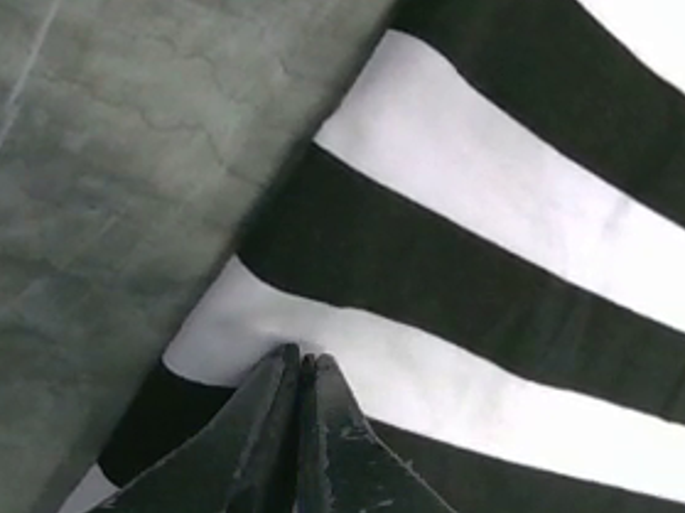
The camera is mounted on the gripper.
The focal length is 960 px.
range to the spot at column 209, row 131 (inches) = 5.0
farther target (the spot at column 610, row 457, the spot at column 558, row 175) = spot at column 610, row 457
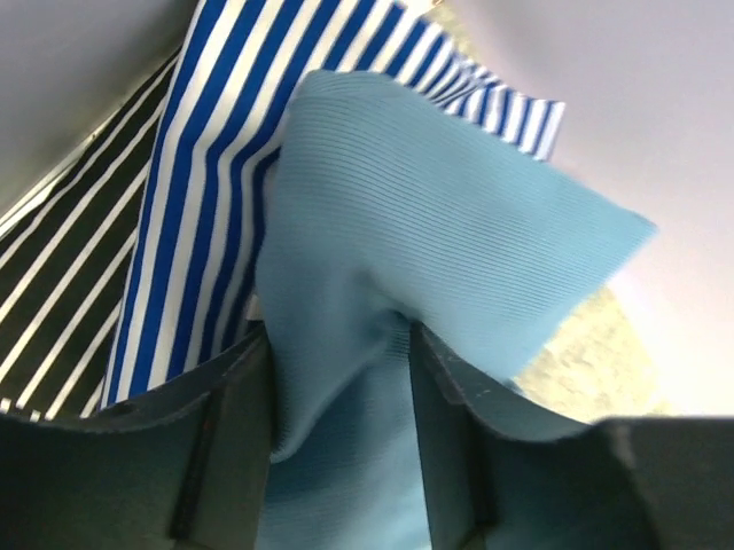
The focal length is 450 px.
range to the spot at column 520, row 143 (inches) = 7.9
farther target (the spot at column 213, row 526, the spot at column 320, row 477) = spot at column 320, row 477
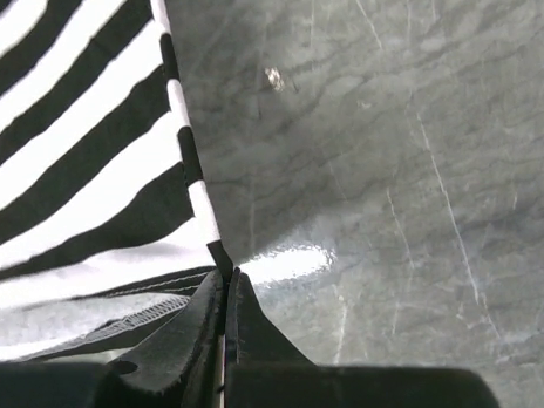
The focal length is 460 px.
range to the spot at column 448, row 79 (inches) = 7.9
